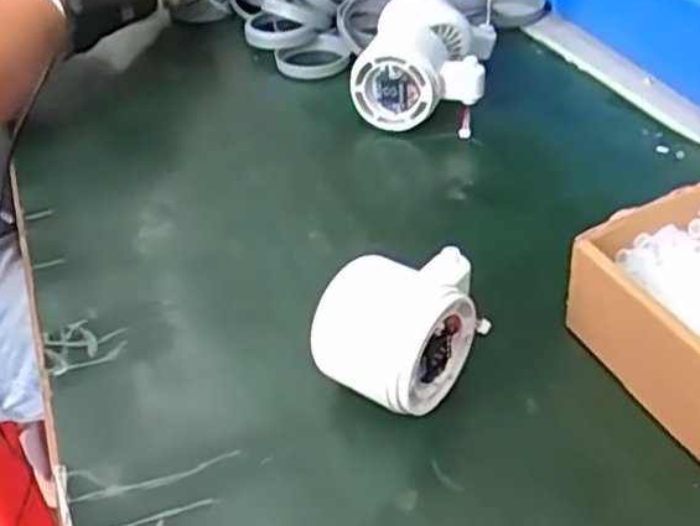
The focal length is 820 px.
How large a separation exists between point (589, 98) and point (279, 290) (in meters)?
0.277

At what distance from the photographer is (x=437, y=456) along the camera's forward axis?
0.346 metres

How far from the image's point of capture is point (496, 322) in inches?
15.90

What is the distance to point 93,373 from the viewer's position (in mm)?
392

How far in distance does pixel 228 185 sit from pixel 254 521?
262mm

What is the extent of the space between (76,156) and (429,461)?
32.8cm

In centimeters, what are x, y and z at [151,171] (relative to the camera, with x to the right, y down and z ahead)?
(-13.4, -6.2, 55.3)

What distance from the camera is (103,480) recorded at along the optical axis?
339 mm

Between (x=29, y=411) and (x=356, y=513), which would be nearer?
(x=356, y=513)

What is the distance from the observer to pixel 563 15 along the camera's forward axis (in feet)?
2.207

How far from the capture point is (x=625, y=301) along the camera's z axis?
14.28 inches

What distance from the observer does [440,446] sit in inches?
13.76

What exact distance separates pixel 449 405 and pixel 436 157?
23.5 centimetres

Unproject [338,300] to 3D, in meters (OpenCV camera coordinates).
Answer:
(-0.005, 0.016, 0.353)

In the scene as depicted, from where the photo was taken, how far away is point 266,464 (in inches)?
13.45

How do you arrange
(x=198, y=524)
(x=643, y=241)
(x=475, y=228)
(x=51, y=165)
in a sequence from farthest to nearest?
(x=51, y=165) → (x=475, y=228) → (x=643, y=241) → (x=198, y=524)

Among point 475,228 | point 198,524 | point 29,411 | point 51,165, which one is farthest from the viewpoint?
point 29,411

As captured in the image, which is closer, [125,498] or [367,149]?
[125,498]

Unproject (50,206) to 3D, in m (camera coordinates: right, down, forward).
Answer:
(-0.188, -0.036, 0.511)

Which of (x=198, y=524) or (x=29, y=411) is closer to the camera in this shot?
(x=198, y=524)

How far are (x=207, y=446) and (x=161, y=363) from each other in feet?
0.203

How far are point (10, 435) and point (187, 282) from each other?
42.8 centimetres

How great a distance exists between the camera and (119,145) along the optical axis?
56.4 centimetres
